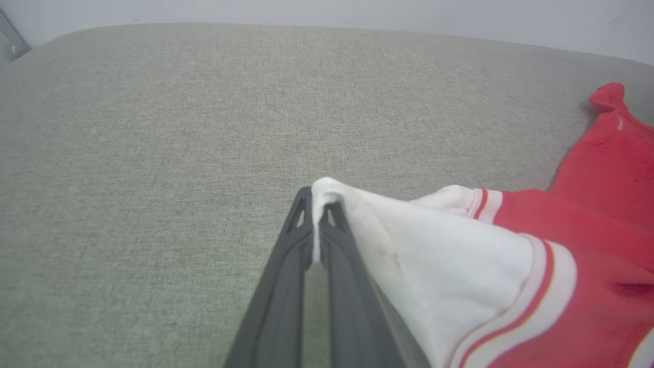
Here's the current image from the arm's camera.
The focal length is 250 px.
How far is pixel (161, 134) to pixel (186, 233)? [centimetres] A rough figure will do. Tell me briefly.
approx 9 cm
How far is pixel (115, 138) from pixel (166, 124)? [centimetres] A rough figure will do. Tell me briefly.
Straight line: 4 cm.
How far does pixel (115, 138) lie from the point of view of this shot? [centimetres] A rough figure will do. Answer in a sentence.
The camera is 18 cm from pixel (115, 138).
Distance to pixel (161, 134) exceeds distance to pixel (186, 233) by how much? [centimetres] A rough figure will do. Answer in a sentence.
My estimate is 4 cm.
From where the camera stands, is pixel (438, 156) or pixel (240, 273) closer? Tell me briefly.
Pixel (240, 273), I think.
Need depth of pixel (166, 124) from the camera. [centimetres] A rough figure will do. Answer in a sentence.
Its depth is about 19 cm.
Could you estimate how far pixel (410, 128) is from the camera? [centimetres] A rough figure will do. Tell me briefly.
20 cm.
